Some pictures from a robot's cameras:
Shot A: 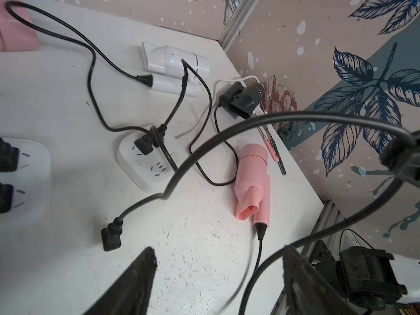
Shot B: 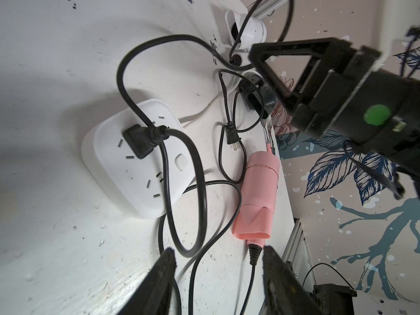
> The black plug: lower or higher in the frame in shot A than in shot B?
Lower.
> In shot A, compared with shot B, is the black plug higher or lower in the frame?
Lower.
